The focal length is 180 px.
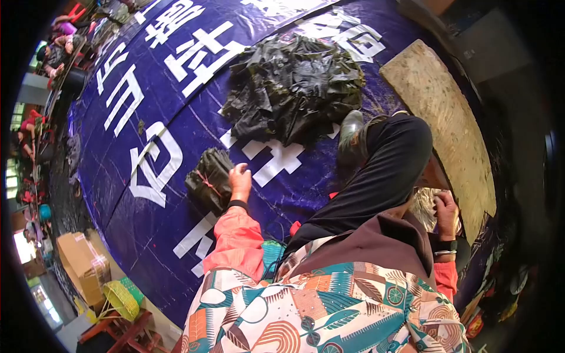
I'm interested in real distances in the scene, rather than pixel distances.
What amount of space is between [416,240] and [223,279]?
29.8cm

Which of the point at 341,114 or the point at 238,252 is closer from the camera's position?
the point at 238,252

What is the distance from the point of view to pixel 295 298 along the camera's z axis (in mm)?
147

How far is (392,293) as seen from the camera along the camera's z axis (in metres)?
0.145

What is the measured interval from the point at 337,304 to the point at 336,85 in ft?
2.379

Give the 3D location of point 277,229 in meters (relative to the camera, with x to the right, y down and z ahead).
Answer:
(-0.027, 0.221, 0.743)

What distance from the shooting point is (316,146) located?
72.9 centimetres

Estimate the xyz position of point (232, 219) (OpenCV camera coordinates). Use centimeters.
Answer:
(-12.2, 10.2, 41.5)

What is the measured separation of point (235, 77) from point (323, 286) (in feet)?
2.756

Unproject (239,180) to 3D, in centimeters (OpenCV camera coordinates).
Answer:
(-12.9, 1.2, 51.8)

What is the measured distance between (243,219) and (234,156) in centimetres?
38.1

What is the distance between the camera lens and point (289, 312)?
132mm

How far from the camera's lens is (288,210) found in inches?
29.23

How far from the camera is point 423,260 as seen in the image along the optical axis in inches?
7.73

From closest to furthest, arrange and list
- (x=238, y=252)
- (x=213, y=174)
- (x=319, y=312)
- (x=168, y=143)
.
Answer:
1. (x=319, y=312)
2. (x=238, y=252)
3. (x=213, y=174)
4. (x=168, y=143)

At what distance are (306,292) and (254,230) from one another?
275mm

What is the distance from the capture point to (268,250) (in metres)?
0.663

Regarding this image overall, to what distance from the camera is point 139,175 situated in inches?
29.51

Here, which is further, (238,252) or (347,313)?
(238,252)

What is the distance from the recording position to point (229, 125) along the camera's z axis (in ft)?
2.422

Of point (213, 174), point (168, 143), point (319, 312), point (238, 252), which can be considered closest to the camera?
point (319, 312)

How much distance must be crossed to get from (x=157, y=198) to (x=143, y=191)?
11.0 cm

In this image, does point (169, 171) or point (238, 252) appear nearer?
point (238, 252)
